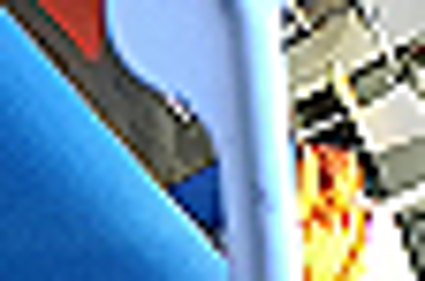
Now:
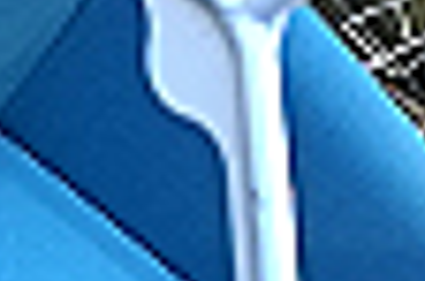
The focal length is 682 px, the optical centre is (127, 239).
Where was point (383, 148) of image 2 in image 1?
[57, 138]
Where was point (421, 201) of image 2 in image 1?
[101, 197]
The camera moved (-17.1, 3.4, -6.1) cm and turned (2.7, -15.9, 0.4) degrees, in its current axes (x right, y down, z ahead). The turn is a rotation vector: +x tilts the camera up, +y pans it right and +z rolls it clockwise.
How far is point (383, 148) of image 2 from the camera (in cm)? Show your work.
Same point in image 1: (57, 138)
Lens distortion: small
Without the rotation = (57, 138) rotated by (-2.7, 15.9, -0.4) degrees = (247, 170)
Shift in x = 247 − 383 = -136 px
Pixels from centre = 247 − 127 = 120 px
Depth = (focal length × move right − pixels from centre × move ahead) ÷ shift = (682 × (-17.1) − 120 × (-6.1)) ÷ (-136) = (-11662.2 − (-732)) ÷ (-136) = -10930.2 ÷ (-136) = 80.4 cm
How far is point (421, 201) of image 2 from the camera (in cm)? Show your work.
Same point in image 1: (101, 197)
Lens distortion: small
Without the rotation = (101, 197) rotated by (-2.7, 15.9, -0.4) degrees = (293, 228)
Shift in x = 293 − 421 = -128 px
Pixels from centre = 293 − 127 = 166 px
Depth = (focal length × move right − pixels from centre × move ahead) ÷ shift = (682 × (-17.1) − 166 × (-6.1)) ÷ (-128) = (-11662.2 − (-1012.6)) ÷ (-128) = -10649.6 ÷ (-128) = 83.2 cm
